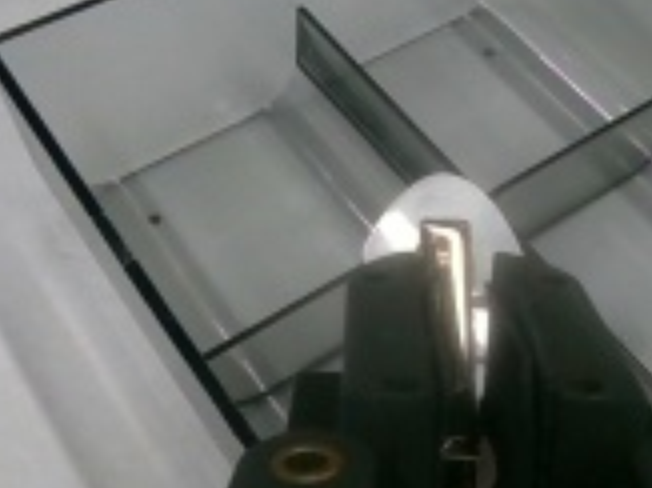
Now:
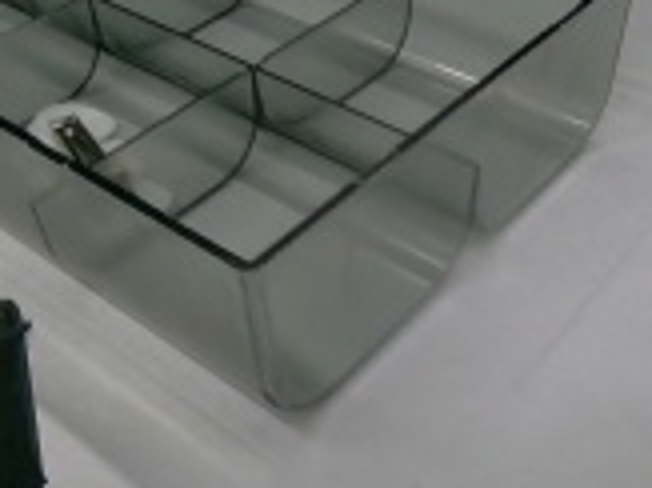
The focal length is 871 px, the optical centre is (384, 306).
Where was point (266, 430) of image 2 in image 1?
out of view
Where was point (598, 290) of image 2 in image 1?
out of view
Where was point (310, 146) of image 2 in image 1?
out of view
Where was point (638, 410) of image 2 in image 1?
out of view
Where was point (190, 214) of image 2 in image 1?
out of view
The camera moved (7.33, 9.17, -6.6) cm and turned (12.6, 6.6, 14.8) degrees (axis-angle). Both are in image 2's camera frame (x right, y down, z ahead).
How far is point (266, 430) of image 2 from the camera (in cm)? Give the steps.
Same point in image 1: out of view, so can't triangulate
Depth by eye ≈ 15.9 cm
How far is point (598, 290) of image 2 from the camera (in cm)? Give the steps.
Same point in image 1: out of view, so can't triangulate
Depth by eye ≈ 18.2 cm
